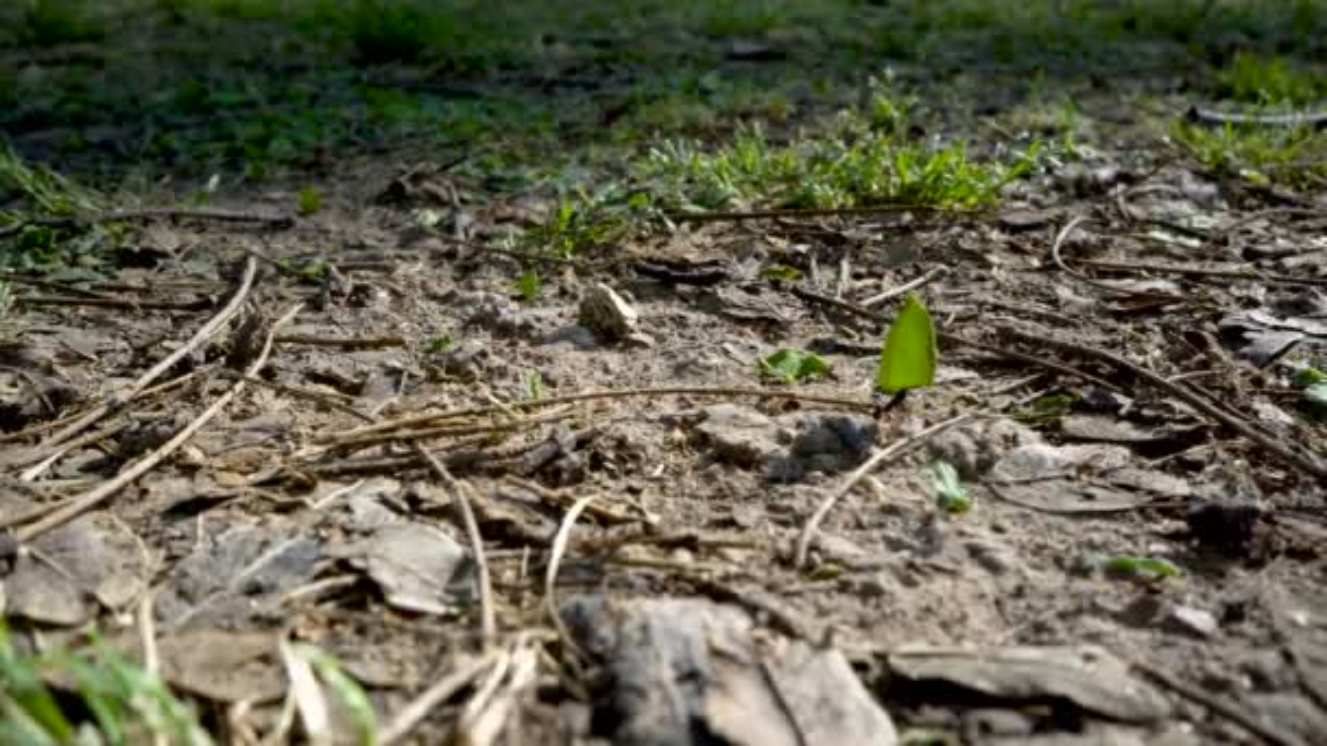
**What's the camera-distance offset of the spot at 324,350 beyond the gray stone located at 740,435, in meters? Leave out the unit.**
0.101

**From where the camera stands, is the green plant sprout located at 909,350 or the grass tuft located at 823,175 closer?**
green plant sprout

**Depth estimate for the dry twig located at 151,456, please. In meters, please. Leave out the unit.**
0.535

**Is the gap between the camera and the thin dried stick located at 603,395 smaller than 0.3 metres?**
No.

